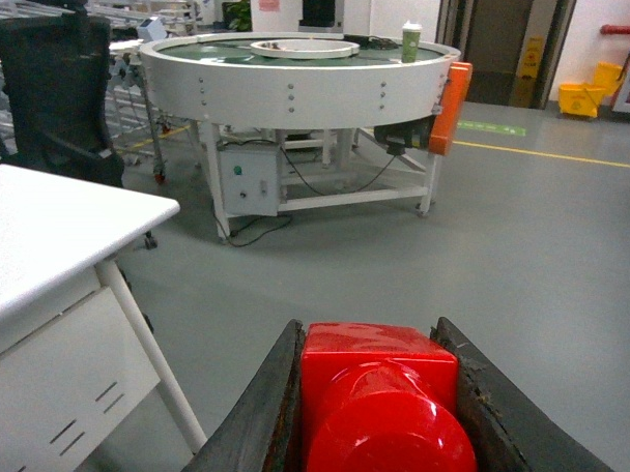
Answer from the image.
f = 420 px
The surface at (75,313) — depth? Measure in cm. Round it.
about 75 cm
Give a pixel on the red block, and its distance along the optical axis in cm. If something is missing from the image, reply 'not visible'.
(388,412), 6 cm
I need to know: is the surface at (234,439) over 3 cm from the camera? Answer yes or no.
yes
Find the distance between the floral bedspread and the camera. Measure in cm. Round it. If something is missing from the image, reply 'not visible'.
not visible
